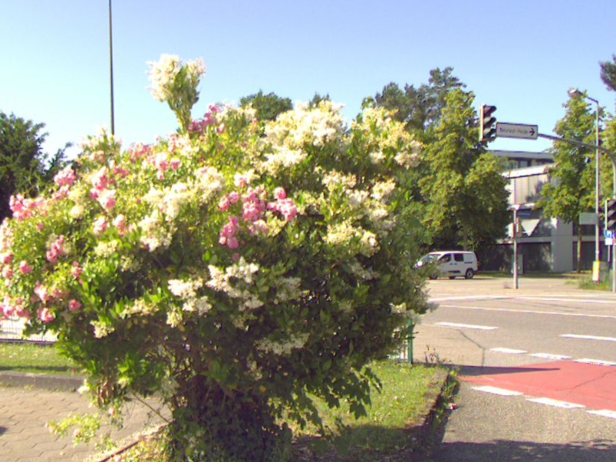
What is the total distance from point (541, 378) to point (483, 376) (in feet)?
1.99

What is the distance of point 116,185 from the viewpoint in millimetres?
3497

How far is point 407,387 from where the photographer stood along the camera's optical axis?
769 centimetres

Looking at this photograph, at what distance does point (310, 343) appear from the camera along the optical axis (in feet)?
12.5

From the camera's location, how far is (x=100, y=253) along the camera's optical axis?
342 cm

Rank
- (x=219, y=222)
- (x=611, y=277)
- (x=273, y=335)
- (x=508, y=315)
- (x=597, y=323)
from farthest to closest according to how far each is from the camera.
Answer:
(x=611, y=277) → (x=508, y=315) → (x=597, y=323) → (x=273, y=335) → (x=219, y=222)

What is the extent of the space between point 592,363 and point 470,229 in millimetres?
48339

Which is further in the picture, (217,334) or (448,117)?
(448,117)

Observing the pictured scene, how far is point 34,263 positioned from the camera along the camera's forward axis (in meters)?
3.50

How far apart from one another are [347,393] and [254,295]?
13.5 ft

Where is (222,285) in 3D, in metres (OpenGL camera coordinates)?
(-0.36, -0.22, -3.21)

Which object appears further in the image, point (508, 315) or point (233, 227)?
point (508, 315)

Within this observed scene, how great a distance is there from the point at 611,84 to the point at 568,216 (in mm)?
24549

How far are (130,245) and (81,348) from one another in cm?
63

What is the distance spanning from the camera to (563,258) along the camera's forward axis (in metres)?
74.6

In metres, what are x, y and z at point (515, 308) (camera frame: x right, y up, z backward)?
(4.50, -1.67, -18.00)

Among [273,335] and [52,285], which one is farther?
[273,335]

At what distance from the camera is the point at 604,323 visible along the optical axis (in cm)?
1410

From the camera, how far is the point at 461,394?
811 cm

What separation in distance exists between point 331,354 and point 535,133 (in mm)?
26899

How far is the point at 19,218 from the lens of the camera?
11.2 ft

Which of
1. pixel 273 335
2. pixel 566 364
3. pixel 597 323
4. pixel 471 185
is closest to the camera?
pixel 273 335

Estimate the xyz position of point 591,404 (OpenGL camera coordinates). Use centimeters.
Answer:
(261, -157, -767)
